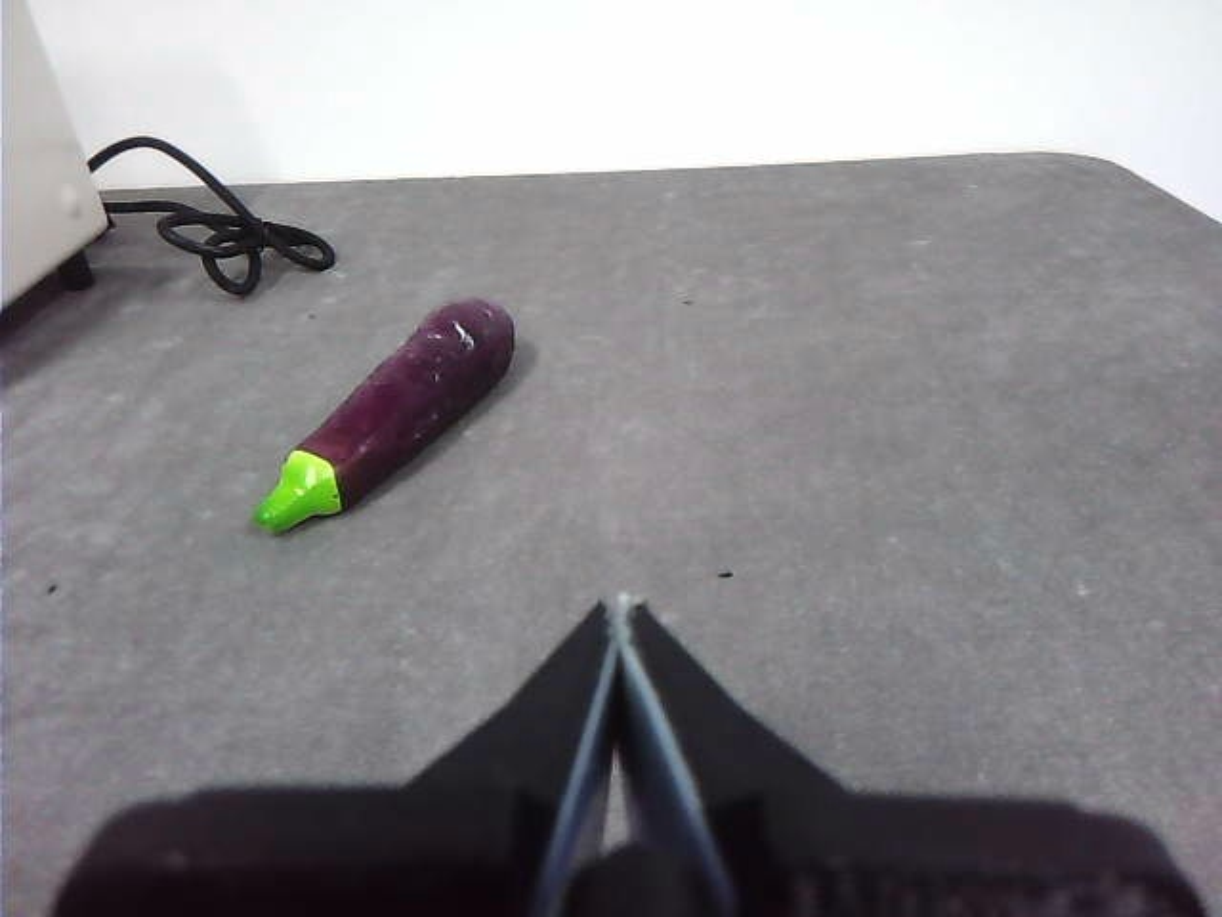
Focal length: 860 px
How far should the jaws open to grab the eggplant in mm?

37 millimetres

